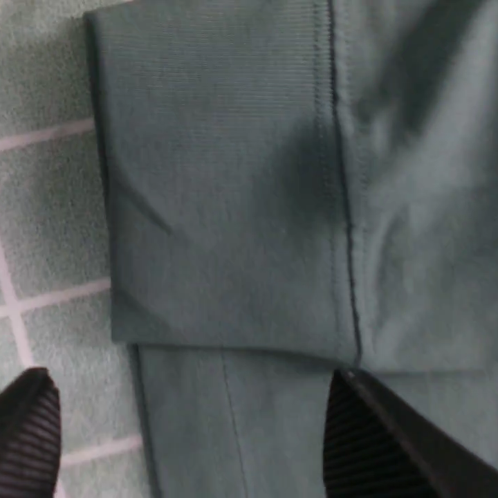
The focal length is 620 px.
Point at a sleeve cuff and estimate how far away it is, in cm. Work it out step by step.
Position in the image: (220, 207)
Edges: (104, 192), (343, 172)
Size in the image = sqrt((343 - 104)^2 + (192 - 172)^2) = 240 px
Physical size ≈ 5.8 cm
Depth = focal length * physical size / size in the image = 620 * 5.8 / 240 = 15.0 cm
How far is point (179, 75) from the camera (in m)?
0.154
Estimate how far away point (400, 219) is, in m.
0.152
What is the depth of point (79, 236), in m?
0.154
